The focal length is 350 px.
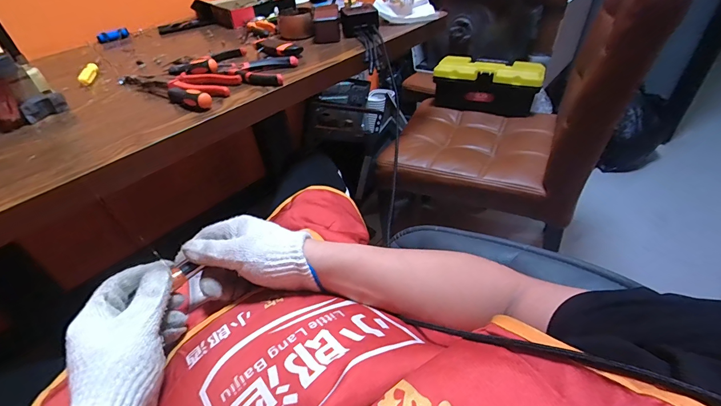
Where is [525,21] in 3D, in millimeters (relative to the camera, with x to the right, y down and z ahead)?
(498, -549, 1069)

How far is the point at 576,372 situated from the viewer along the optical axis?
0.211 metres

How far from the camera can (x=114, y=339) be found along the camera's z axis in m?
0.293

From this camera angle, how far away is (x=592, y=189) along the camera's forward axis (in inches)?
51.19

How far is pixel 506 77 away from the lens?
93.9cm

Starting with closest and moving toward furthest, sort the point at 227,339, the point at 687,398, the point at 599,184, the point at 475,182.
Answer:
the point at 687,398, the point at 227,339, the point at 475,182, the point at 599,184

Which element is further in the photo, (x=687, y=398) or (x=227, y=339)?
(x=227, y=339)

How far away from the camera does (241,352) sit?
310mm

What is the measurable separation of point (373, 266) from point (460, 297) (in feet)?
0.307

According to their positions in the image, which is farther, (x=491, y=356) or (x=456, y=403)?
(x=491, y=356)

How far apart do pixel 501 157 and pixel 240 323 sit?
78.3 cm

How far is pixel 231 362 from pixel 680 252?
145.4cm

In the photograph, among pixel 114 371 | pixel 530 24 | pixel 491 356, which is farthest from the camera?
pixel 530 24

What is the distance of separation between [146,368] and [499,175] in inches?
34.21

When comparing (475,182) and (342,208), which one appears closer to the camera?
(342,208)

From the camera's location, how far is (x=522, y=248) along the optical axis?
18.33 inches

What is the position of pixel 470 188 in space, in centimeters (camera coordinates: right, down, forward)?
(26.6, -3.5, 85.6)

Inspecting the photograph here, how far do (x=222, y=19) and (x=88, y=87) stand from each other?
0.400m

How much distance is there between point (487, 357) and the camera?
240 millimetres

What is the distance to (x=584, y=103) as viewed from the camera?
1.866 ft

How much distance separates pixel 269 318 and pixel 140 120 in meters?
0.402

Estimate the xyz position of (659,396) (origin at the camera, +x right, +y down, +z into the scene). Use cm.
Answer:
(15.0, 9.6, 17.8)

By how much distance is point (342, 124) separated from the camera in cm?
125.8
